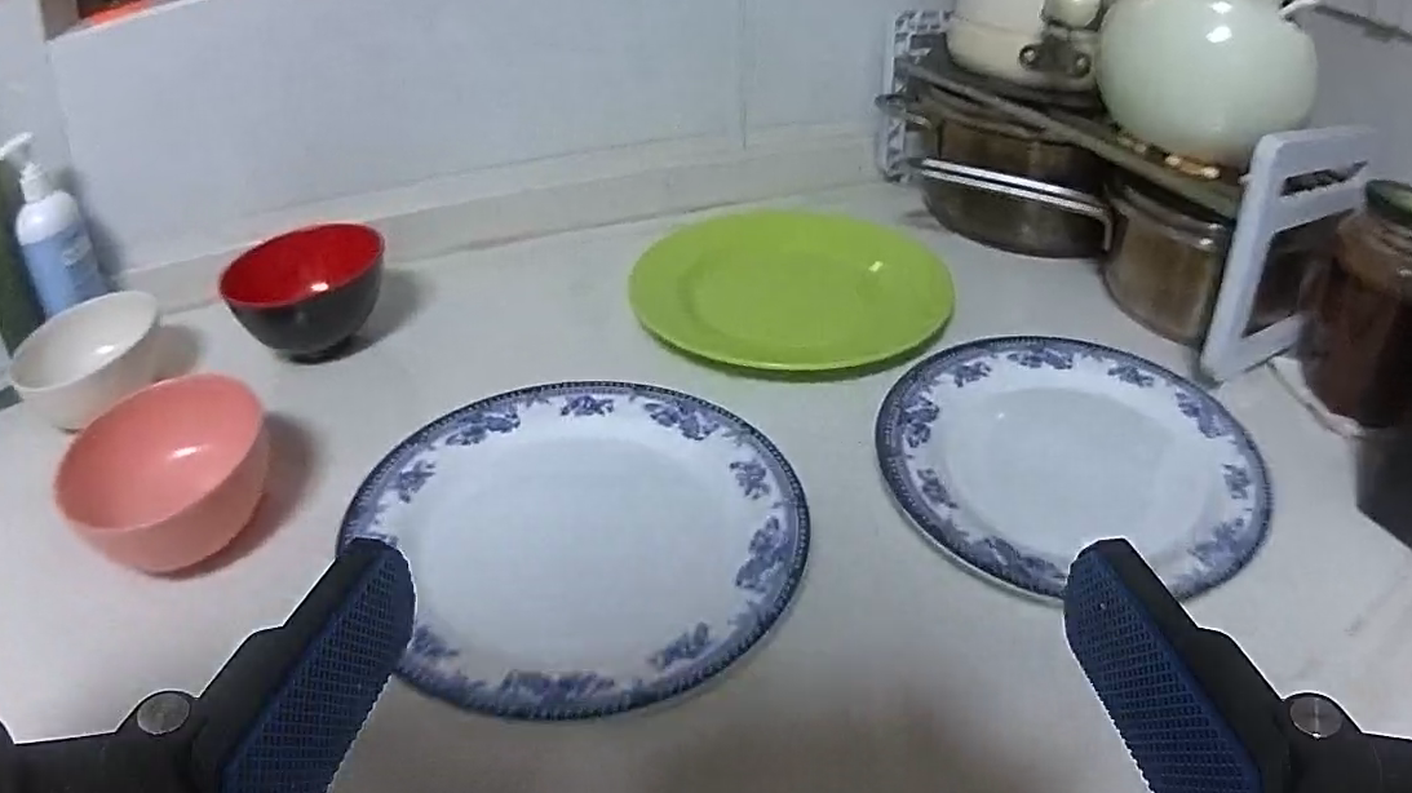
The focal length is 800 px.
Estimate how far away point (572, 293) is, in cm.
55.1
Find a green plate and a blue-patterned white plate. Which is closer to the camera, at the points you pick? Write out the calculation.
Green plate: pixel (752, 289), depth ≈ 54.9 cm
Blue-patterned white plate: pixel (601, 546), depth ≈ 34.3 cm
Compare the depths: 34.3 < 54.9
Answer: blue-patterned white plate
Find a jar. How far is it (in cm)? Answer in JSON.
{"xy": [1376, 289], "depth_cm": 36.2}
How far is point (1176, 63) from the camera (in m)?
0.401
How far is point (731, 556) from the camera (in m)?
0.333
